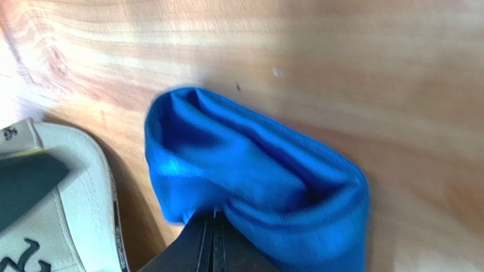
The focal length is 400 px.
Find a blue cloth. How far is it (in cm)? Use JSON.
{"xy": [233, 163], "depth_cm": 11.3}
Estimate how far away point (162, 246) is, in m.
0.247
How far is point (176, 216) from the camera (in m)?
0.130
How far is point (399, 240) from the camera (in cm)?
10.3
